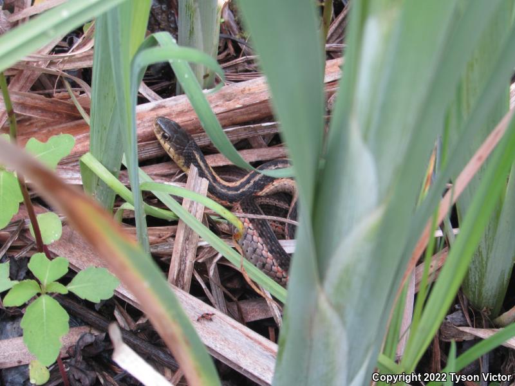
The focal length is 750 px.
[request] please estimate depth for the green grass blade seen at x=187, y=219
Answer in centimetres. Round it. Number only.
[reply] 40
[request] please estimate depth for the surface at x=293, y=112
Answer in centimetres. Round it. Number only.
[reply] 25
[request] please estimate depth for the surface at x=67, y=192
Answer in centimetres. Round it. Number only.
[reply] 25
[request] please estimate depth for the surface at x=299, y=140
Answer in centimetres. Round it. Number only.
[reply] 25
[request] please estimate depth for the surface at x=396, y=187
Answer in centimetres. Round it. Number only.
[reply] 26
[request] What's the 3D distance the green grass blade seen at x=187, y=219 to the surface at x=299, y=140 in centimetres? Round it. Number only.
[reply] 16
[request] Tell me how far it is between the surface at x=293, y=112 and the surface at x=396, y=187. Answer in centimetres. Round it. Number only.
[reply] 5
